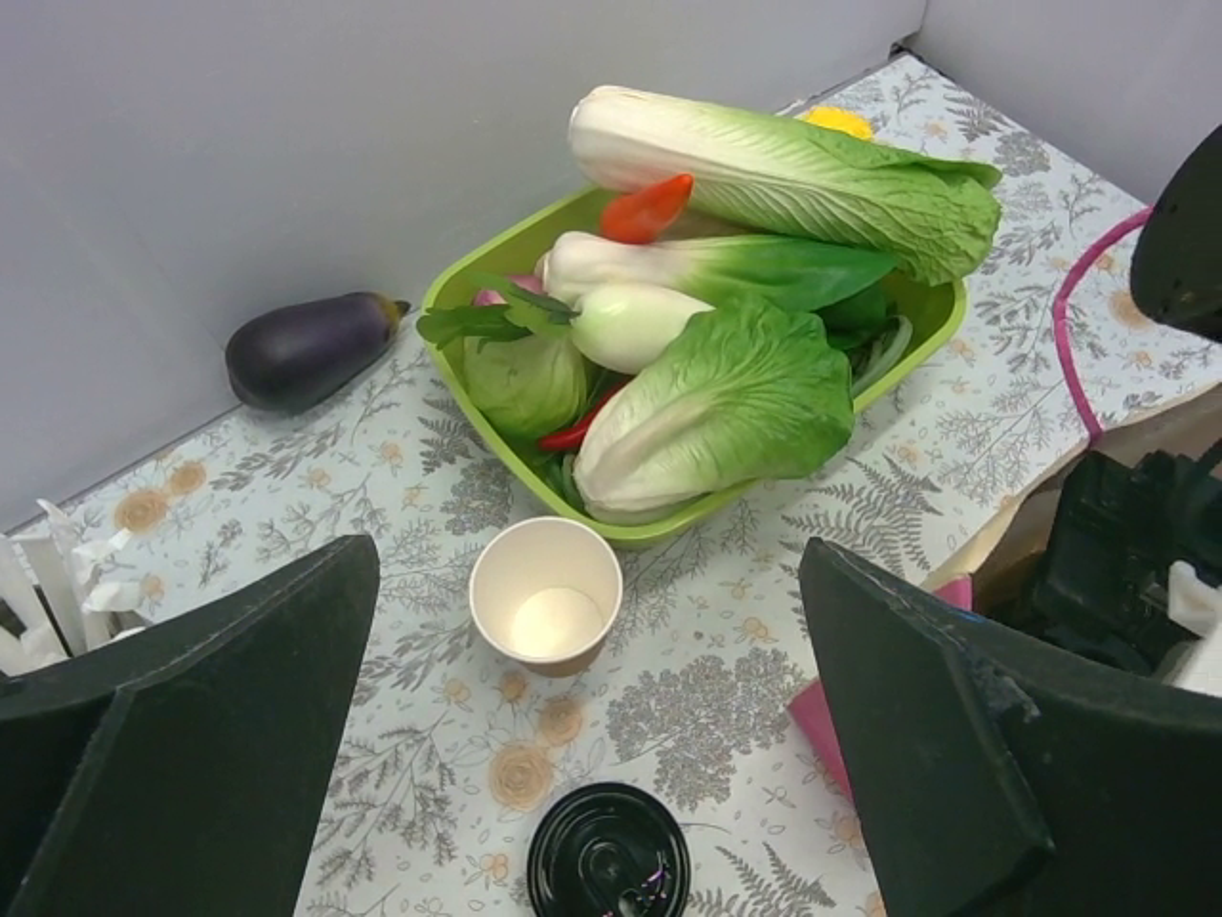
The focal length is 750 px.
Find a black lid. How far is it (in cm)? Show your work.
Location: (608, 849)
Endpoints: (529, 850), (686, 850)
Size in the image = 686 - 529 = 157 px
Physical size ≈ 8.8 cm
Distance = focal length · physical size / size in the image = 750 · 8.8 / 157 = 42.0 cm
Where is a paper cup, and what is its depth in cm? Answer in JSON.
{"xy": [545, 577], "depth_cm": 49.8}
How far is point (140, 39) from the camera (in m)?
0.414
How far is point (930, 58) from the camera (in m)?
0.820
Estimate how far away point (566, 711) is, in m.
0.483
